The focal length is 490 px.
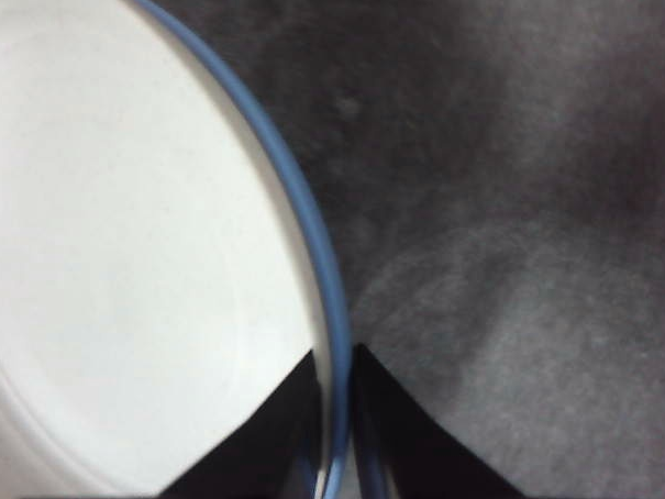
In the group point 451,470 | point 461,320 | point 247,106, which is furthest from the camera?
point 461,320

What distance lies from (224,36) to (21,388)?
15.8 centimetres

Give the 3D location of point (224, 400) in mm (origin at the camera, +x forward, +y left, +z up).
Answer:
(155, 33, -47)

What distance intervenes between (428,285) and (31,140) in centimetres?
13.8

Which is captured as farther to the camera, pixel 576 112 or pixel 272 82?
pixel 272 82

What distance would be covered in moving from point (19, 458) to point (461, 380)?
0.176 m

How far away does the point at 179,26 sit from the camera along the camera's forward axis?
11.3 cm

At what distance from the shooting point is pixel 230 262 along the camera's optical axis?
144 mm

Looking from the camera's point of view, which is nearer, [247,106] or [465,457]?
[465,457]

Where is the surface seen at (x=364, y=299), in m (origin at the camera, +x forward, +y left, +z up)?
(0.174, -0.011, -0.018)

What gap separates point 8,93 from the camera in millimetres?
158

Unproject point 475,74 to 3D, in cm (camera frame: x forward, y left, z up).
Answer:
(14.9, -4.3, 5.3)

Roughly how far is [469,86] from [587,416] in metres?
0.104

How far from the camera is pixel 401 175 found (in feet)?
0.530

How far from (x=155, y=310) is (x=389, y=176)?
3.45 inches

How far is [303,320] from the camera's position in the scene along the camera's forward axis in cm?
13.5

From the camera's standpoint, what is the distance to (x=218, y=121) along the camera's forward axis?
131mm

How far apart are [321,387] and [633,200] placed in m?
0.099

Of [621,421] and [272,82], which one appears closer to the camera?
[621,421]

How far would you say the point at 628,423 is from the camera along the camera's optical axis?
0.465 ft

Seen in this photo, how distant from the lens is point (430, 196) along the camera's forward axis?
0.159 meters

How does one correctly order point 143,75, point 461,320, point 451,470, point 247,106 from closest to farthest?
point 451,470 < point 247,106 < point 143,75 < point 461,320

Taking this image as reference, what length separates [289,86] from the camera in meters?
0.174
